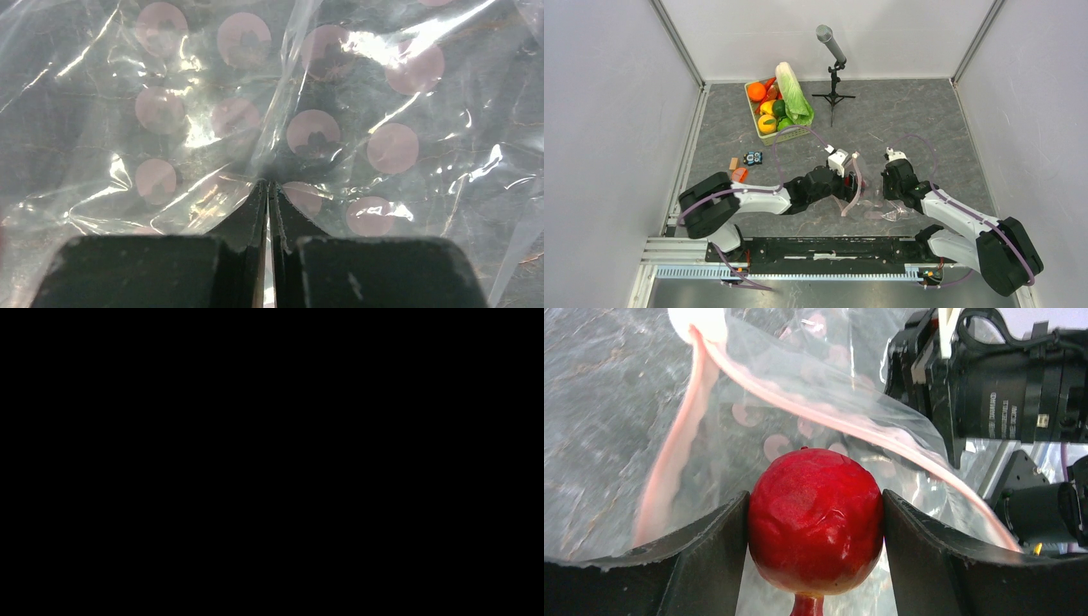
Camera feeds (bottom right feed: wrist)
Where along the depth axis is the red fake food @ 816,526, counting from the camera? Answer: about 11.0 cm
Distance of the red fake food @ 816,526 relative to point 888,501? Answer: about 4.1 cm
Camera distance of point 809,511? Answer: about 11.2 cm
